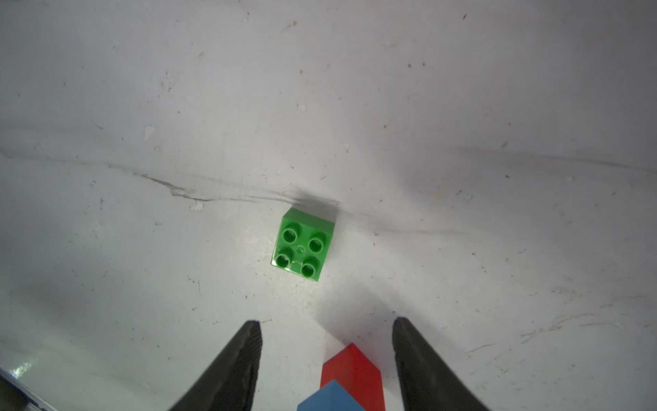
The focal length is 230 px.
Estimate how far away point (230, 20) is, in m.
0.134
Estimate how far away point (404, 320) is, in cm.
8.9
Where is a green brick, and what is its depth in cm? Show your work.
Location: (304, 237)
Edges: (278, 235), (327, 252)
Size in pixels = √((327 − 278)² + (252 − 235)²) = 52 px
Real size ≈ 3.1 cm
Depth = focal length × real size ÷ size in pixels = 230 × 3.1 ÷ 52 = 13.7 cm
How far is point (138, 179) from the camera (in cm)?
16.4
